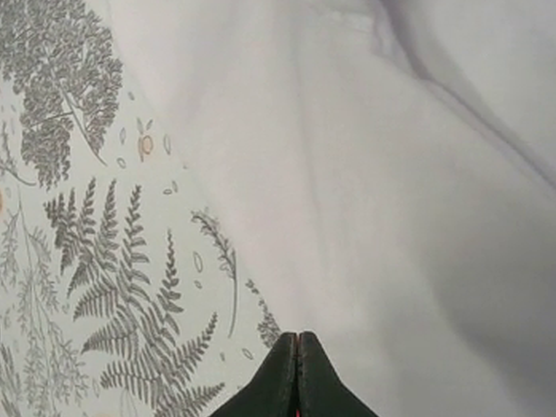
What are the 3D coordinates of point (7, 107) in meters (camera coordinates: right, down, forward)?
(-0.154, -0.057, 0.368)

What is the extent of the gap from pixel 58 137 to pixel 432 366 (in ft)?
0.762

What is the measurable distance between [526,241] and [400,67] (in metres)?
0.063

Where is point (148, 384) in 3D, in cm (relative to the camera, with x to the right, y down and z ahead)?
(-5.9, 8.0, 28.2)

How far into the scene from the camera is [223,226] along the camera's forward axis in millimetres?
244

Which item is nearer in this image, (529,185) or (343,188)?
(529,185)

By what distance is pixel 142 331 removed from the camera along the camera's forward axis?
0.284 m

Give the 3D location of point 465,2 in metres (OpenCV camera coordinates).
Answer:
(0.051, -0.056, 0.173)

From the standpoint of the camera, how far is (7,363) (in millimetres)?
385

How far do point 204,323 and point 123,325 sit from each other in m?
0.060

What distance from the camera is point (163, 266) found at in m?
0.271

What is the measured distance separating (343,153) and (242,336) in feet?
0.272

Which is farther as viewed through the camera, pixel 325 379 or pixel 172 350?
pixel 172 350

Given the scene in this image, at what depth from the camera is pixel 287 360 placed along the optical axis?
121 mm

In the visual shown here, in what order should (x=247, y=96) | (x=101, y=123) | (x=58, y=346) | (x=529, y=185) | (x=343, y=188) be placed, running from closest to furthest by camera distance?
(x=529, y=185) < (x=343, y=188) < (x=247, y=96) < (x=101, y=123) < (x=58, y=346)

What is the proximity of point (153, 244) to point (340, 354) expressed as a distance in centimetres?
10.8

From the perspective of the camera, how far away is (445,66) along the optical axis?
178mm

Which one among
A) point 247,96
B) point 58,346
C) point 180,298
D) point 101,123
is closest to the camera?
point 247,96

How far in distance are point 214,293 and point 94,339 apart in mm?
98

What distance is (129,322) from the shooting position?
0.955ft

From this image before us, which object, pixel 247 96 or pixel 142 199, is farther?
pixel 142 199

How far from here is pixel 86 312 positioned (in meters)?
0.317

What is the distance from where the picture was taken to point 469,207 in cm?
17.3
